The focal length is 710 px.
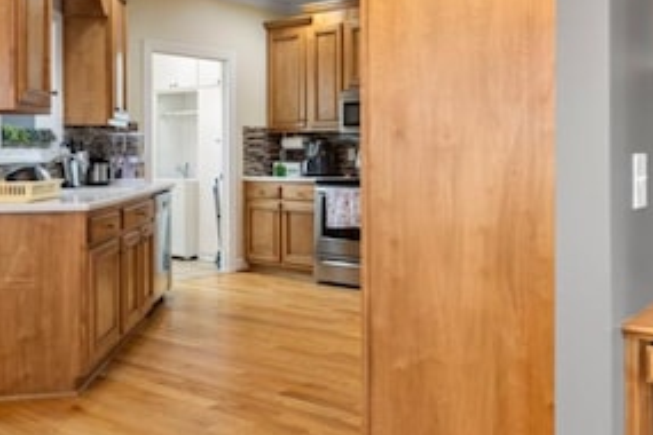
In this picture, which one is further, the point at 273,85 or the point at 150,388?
the point at 273,85

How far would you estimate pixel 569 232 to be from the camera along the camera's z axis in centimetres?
144

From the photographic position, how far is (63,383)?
3614 mm

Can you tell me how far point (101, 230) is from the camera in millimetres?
3850

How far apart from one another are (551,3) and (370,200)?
69cm

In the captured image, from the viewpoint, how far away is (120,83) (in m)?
5.28

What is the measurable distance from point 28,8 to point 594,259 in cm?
314

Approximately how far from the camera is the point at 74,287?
3.59 metres

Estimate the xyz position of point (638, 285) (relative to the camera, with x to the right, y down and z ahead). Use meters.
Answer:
(0.70, 0.15, 1.52)

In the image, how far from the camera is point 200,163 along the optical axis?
7709 mm

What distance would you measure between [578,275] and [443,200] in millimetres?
393

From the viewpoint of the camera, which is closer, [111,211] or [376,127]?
[376,127]

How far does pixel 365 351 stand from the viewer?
1910mm

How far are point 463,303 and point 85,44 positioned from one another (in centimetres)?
414

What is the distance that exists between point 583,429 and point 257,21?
6.26 metres

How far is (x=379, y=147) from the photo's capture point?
72.0 inches

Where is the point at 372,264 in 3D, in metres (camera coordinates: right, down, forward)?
(0.13, 0.12, 1.86)

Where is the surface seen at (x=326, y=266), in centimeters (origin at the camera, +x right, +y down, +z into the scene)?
(3, 41, 620)

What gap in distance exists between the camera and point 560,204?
1.44 metres

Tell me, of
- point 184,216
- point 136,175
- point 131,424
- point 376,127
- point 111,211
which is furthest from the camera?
point 184,216

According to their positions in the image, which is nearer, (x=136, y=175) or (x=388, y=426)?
(x=388, y=426)

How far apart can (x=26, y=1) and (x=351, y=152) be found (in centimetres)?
374

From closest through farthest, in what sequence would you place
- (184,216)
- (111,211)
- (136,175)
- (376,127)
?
(376,127)
(111,211)
(136,175)
(184,216)
